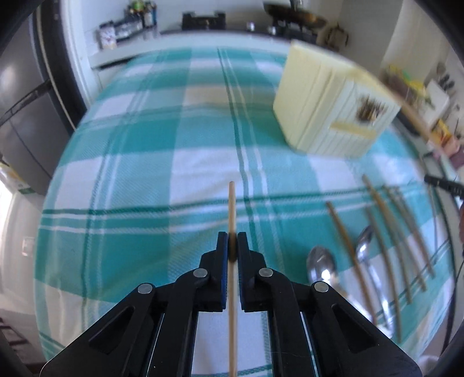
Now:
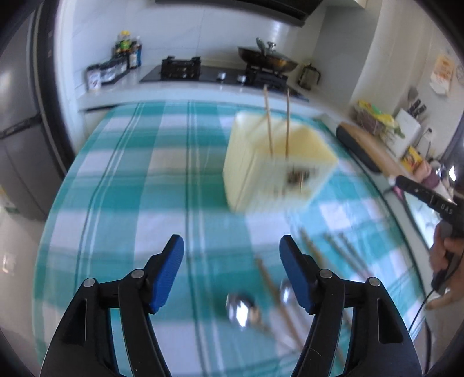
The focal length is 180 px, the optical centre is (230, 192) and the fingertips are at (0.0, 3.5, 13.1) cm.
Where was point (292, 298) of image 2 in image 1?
[366, 256]
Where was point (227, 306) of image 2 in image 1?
[307, 266]
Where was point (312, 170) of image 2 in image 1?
[381, 109]
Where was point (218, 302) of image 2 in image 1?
[290, 258]
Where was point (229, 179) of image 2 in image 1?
[287, 112]
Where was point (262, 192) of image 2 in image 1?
[332, 125]
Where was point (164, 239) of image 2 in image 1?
[212, 179]
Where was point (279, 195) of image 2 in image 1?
[347, 131]
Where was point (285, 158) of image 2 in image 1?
[362, 86]
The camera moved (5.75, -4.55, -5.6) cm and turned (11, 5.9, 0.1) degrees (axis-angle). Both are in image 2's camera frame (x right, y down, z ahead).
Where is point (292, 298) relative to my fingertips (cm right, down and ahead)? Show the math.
Same point in image 1: (366, 256)
Lens distortion: too large to triangulate
Depth by eye ≈ 21.3 cm
Right of the camera ≈ 8.9 cm
Down from the camera ≈ 15.2 cm
From the fingertips = (right, down, depth) - fingertips = (8.9, 15.2, 21.3) - (0.0, 3.5, 13.1) = (8.9, 11.7, 8.2) cm
If I closed now, would that point be between the fingertips? no
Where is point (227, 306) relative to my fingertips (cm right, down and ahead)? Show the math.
Same point in image 1: (307, 266)
Lens distortion: too large to triangulate
Depth by eye ≈ 18.4 cm
Right of the camera ≈ -0.4 cm
Down from the camera ≈ 13.7 cm
From the fingertips = (right, down, depth) - fingertips = (-0.4, 13.7, 18.4) - (0.0, 3.5, 13.1) = (-0.4, 10.2, 5.3) cm
If I closed now, would that point be between the fingertips? no
